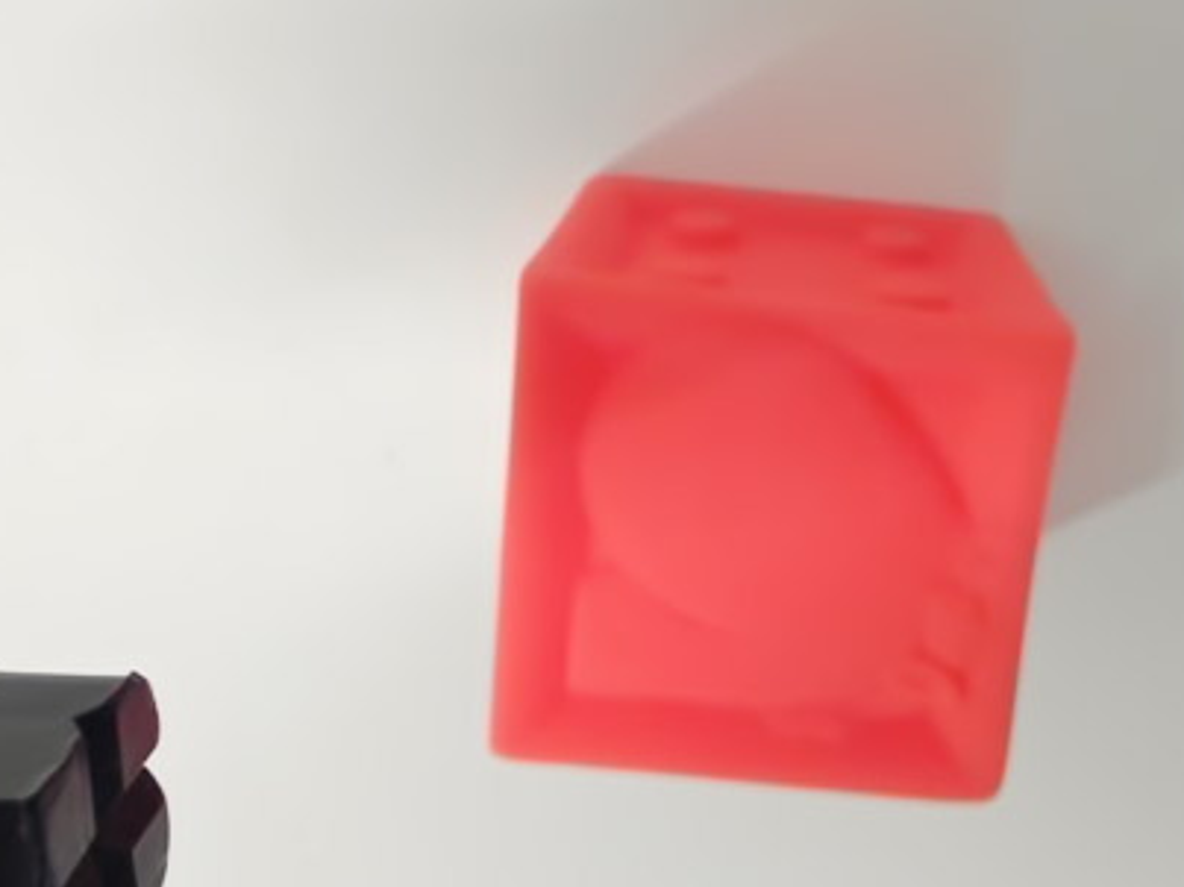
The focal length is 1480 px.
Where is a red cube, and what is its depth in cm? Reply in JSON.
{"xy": [788, 430], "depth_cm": 14.8}
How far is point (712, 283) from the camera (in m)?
0.147
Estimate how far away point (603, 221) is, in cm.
16.8
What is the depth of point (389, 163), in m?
0.187
